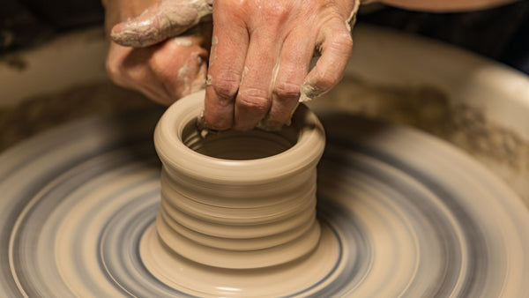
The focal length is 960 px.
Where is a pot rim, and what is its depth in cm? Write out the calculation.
Position in the image: (234, 167)
Opposite edges: (154, 141), (320, 155)
Apparent span = sqrt((320 - 154)^2 + (155 - 141)^2) = 167 px
Physical span ≈ 10.1 cm
Distance from the camera = focal length * physical span / apparent span = 960 * 10.1 / 167 = 58.1 cm
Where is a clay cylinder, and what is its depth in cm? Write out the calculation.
Position in the image: (237, 189)
Opposite edges: (163, 166), (315, 213)
Apparent span = sqrt((315 - 163)^2 + (213 - 166)^2) = 159 px
Physical span ≈ 10.0 cm
Distance from the camera = focal length * physical span / apparent span = 960 * 10.0 / 159 = 60.4 cm
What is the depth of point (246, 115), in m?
0.613
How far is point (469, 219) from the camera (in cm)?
68.4
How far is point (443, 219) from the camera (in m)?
0.688
